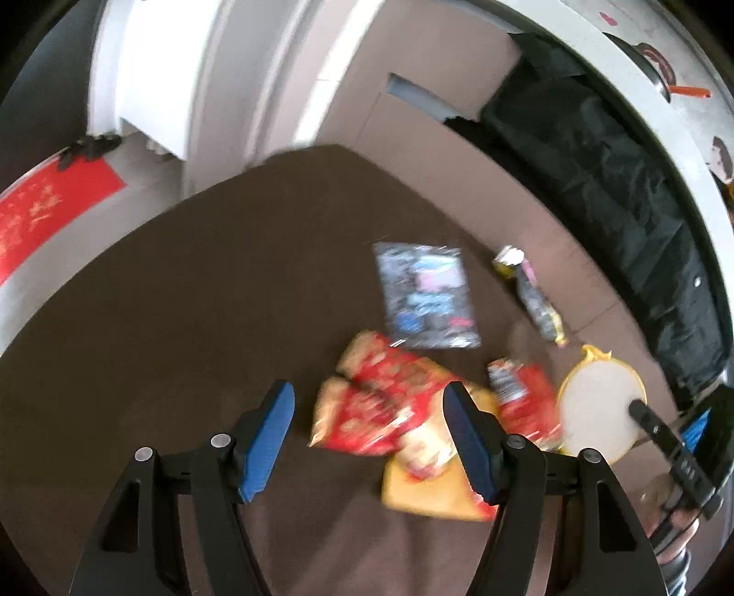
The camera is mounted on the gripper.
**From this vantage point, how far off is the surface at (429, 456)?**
0.138 m

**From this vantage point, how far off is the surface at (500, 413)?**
0.190 m

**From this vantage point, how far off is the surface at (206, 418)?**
0.114 m

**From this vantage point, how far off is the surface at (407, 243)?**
0.267 m

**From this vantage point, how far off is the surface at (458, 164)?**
0.311 m

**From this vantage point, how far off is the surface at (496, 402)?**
0.198 m

